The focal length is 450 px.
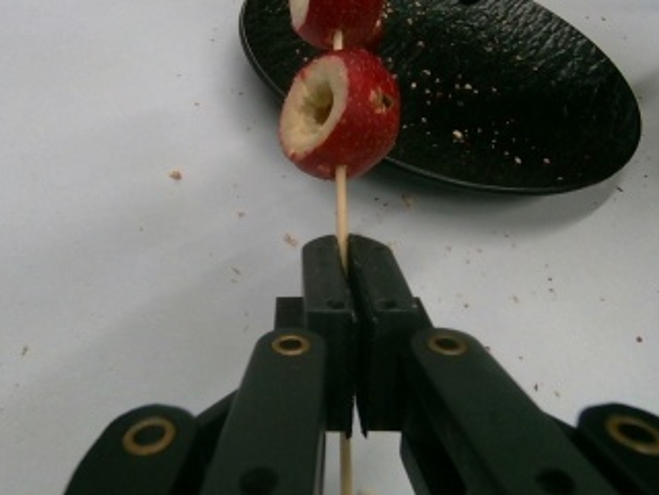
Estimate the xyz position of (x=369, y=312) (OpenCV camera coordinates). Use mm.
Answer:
(7, 11, 77)

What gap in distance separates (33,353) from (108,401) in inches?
1.09

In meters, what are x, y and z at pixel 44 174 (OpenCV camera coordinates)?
(-0.111, -0.028, 0.165)

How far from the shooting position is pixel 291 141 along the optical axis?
0.099m

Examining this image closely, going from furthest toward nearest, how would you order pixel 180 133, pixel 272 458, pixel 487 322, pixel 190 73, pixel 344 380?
pixel 190 73, pixel 180 133, pixel 487 322, pixel 344 380, pixel 272 458

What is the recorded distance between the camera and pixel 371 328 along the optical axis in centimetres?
7.6

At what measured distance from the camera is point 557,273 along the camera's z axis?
18.8 cm

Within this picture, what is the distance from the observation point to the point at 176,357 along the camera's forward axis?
13.4 cm

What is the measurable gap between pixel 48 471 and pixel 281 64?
178 mm

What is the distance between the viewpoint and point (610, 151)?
21.2cm

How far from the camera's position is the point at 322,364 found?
0.217 feet

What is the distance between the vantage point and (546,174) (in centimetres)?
19.5

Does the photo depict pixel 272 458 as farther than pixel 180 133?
No

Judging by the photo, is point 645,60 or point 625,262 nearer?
point 625,262

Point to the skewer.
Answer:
[338, 213]

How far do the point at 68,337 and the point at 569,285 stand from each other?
18.4 cm

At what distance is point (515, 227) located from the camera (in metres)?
0.200

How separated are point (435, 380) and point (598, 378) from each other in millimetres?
130
